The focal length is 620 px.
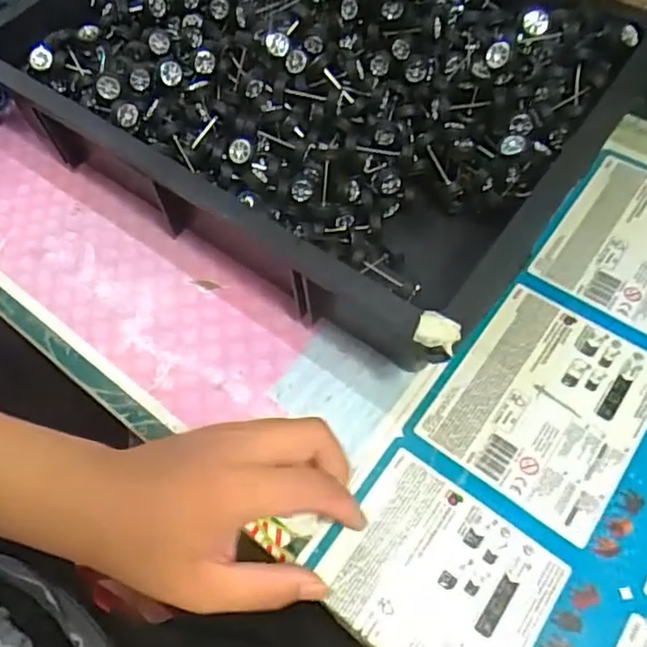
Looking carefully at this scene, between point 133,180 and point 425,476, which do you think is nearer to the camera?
point 425,476

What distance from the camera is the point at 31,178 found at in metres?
0.51

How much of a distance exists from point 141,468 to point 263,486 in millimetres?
62

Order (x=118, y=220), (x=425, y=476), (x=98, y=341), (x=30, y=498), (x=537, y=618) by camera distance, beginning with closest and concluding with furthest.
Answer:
(x=30, y=498) < (x=537, y=618) < (x=425, y=476) < (x=98, y=341) < (x=118, y=220)

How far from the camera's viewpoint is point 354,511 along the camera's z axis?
324 mm

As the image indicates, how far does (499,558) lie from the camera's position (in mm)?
363

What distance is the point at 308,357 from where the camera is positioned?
1.379 feet

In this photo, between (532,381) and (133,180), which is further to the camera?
(133,180)

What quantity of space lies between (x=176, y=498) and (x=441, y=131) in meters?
0.32

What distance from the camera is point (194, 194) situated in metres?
0.37

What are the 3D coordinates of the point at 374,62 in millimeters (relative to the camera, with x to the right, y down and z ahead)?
(39, -200, 461)

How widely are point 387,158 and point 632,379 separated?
0.724 ft

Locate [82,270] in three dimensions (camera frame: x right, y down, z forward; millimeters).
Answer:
(-186, -41, 459)

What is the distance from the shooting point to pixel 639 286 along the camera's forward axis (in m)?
0.46

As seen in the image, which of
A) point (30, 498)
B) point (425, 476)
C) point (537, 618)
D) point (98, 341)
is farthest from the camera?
point (98, 341)

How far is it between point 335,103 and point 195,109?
0.10m

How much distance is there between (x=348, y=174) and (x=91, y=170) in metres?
0.22

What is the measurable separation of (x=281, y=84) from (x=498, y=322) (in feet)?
0.77

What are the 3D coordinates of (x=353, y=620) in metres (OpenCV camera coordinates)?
(0.015, 0.158, 0.348)

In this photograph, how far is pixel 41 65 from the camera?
45.2cm

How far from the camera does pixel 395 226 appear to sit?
47.3 cm

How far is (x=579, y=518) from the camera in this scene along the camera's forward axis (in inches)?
14.82

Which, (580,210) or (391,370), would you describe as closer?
(391,370)
